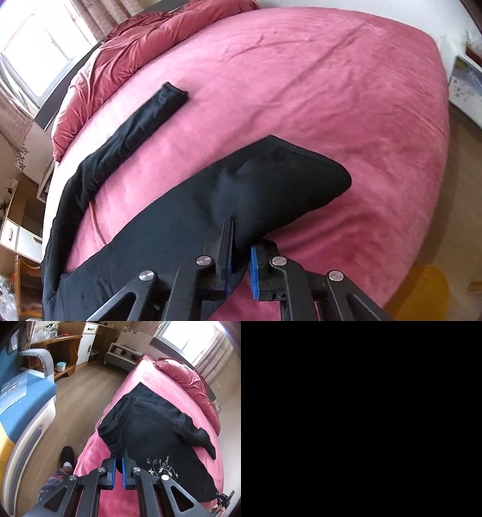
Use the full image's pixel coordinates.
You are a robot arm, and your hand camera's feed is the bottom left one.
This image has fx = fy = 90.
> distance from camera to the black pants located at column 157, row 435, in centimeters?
Approximately 19.0 centimeters.
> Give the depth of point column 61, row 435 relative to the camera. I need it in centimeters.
Approximately 58.4 centimeters.
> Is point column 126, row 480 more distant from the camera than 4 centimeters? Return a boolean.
True
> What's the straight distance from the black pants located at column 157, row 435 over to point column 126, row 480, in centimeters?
Approximately 15.1 centimeters.
